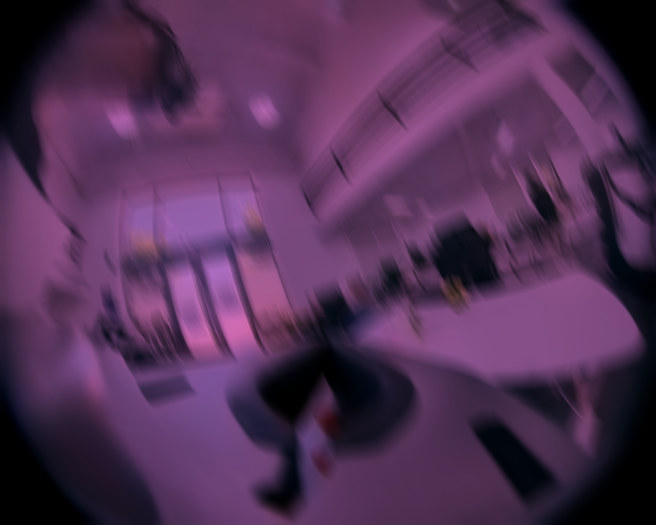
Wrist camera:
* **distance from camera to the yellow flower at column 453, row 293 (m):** 0.54
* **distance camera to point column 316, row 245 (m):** 3.95
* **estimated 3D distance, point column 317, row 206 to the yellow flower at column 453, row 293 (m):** 3.82
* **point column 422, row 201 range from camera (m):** 4.34
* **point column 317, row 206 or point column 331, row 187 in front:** point column 331, row 187
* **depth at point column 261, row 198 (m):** 3.56
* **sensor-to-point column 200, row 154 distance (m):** 2.39
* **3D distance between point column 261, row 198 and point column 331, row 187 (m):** 1.76
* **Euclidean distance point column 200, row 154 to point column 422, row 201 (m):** 6.13
